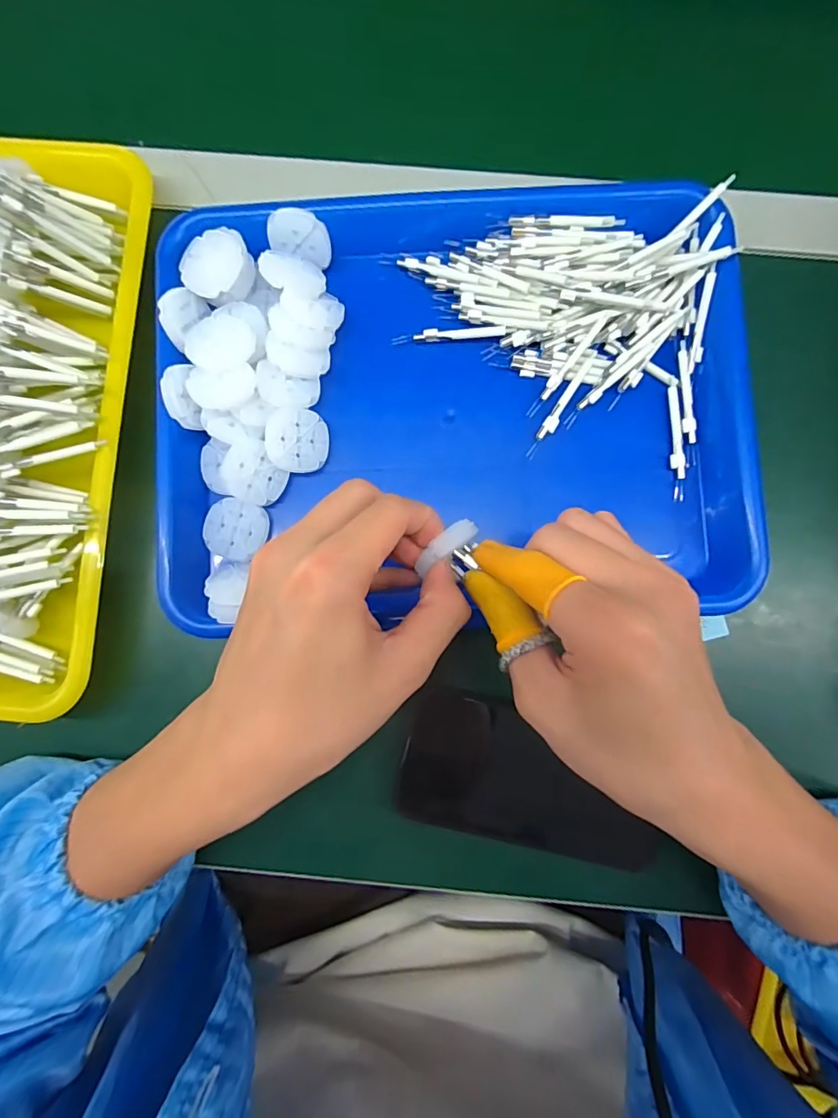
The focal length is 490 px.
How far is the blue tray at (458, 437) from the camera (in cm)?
28.2
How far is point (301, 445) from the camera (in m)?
0.27
